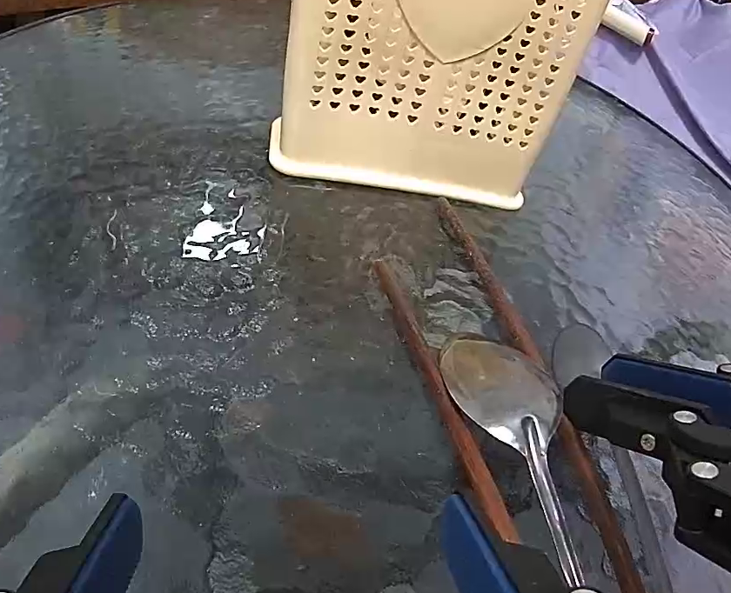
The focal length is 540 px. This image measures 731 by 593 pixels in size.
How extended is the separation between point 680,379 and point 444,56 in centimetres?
15.7

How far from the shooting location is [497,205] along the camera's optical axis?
0.27 m

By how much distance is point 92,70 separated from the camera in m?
0.32

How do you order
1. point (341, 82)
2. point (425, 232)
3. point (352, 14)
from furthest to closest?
point (425, 232), point (341, 82), point (352, 14)

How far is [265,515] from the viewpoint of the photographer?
0.13m

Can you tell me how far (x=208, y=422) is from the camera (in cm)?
14.7

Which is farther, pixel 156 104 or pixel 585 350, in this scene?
pixel 156 104

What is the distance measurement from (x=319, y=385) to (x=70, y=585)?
4.16 inches

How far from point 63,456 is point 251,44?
14.84 inches

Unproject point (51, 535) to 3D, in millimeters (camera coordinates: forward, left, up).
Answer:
(110, 80, -60)

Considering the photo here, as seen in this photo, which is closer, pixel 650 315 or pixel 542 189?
pixel 650 315

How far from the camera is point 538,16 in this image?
0.20m

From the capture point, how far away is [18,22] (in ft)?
1.90

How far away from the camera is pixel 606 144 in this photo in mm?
419

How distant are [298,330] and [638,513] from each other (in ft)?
0.44

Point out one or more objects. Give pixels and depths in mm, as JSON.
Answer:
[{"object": "steel spoon", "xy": [496, 383], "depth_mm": 172}, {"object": "cream perforated utensil holder", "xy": [432, 33], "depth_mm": 205}]

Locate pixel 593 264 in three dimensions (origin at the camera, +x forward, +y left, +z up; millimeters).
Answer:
(262, -120, 19)

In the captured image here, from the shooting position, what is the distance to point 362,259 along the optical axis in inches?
8.56
